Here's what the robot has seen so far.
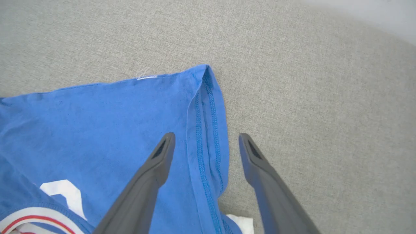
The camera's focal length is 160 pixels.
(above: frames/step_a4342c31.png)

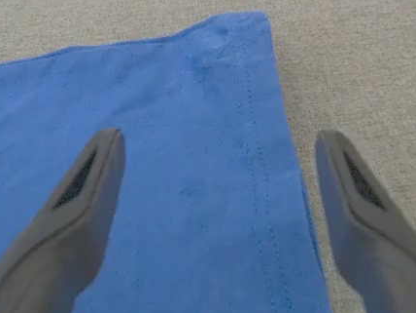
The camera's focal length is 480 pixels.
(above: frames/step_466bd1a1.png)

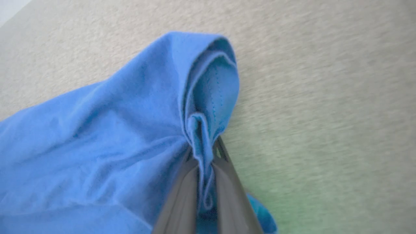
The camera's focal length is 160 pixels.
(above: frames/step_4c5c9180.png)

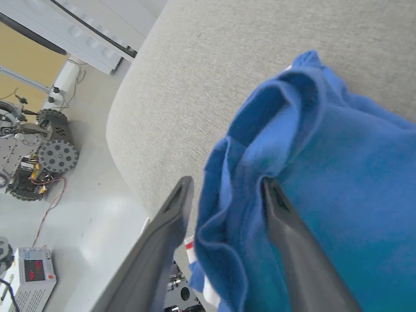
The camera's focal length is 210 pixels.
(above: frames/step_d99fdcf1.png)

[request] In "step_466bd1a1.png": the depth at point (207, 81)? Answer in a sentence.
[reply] Relative to the camera, point (207, 81) sits at a depth of 21.1 cm.
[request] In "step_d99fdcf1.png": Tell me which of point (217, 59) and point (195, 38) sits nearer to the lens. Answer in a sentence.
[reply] Between point (217, 59) and point (195, 38), the lens is nearest to point (217, 59).
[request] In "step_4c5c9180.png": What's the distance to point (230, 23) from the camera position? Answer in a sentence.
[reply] The camera depth at point (230, 23) is 11.2 cm.
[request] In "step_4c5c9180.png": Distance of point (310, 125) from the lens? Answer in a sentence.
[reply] The photo places point (310, 125) at a depth of 9.1 cm.
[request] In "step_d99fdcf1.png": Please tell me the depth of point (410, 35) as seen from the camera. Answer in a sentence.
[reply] Point (410, 35) appears at a camera distance of 11.5 cm.
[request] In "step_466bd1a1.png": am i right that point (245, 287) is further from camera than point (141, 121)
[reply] no
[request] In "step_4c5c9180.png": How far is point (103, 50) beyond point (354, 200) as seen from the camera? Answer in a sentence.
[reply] The camera's distance to point (103, 50) is greater than its distance to point (354, 200) by 5.7 cm.
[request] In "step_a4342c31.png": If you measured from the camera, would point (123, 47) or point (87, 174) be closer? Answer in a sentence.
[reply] When point (123, 47) and point (87, 174) are compared by distance to the camera, the closer is point (87, 174).
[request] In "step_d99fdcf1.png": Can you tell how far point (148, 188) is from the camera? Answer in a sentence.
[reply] Relative to the camera, point (148, 188) sits at a depth of 27.9 cm.
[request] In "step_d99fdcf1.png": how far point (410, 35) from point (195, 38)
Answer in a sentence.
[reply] Measured in 3D, the distance from point (410, 35) to point (195, 38) is 24.5 cm.
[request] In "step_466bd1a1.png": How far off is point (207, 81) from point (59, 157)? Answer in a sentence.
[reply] As the crow flies, point (59, 157) to point (207, 81) is 7.0 cm.
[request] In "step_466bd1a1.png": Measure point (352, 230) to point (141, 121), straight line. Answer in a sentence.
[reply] Point (352, 230) and point (141, 121) sit about 13.3 cm from each other.
